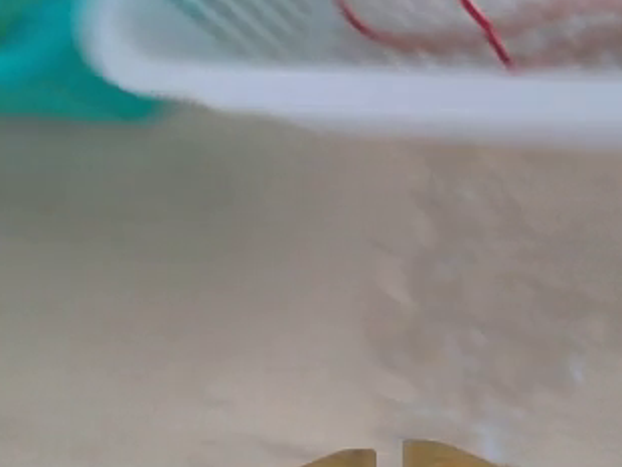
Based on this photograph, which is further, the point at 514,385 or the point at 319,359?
the point at 319,359

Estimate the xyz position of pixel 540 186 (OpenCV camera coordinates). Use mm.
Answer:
(92, -19, 311)

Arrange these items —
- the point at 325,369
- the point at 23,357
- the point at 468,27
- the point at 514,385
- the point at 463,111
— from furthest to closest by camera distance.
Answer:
1. the point at 23,357
2. the point at 468,27
3. the point at 325,369
4. the point at 514,385
5. the point at 463,111

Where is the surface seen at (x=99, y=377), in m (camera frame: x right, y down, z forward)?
(-0.092, 0.063, 0.361)

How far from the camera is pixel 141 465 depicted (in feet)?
1.104

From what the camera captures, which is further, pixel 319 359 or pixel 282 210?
pixel 282 210

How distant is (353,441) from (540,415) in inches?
2.81

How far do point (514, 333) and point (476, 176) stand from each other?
68mm

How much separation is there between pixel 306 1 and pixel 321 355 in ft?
0.540

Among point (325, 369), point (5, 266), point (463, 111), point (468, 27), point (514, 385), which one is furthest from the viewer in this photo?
point (5, 266)

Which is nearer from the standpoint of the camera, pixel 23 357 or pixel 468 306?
pixel 468 306

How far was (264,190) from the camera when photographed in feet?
1.192

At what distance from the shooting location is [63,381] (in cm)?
36.8

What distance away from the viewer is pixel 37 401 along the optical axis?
0.370 metres

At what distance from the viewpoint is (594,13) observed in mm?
321

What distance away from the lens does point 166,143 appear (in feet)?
1.301

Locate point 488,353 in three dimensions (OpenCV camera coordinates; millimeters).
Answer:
(67, 45, 296)

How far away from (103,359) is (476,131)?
0.629 ft

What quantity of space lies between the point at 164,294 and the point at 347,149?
0.343ft

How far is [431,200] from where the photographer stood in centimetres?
32.8

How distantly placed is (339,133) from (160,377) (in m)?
0.131

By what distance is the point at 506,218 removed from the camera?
0.312 metres

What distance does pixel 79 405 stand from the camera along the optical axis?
0.360 meters
